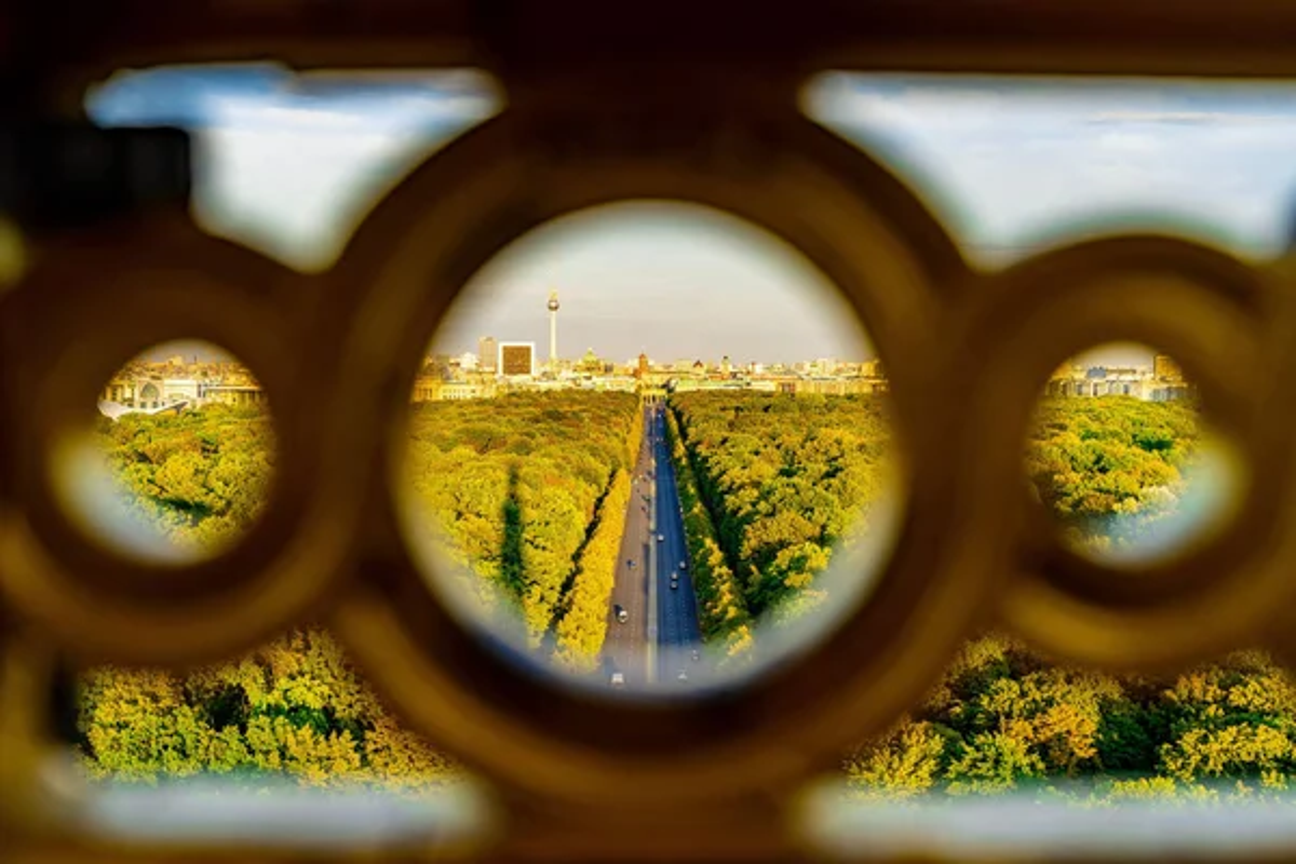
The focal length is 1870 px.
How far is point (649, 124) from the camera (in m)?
0.436
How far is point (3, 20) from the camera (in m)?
0.438
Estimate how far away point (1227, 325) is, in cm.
43.7
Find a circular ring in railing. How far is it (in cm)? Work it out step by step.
Position in the image: (901, 331)
Endpoints: (616, 117), (700, 798)
Apparent span = √((700 - 616)² + (798 - 117)²) = 686 px
Real span ≈ 16.0 cm
Depth = focal length × real span / apparent span = 1870 × 16.0 / 686 = 43.6 cm
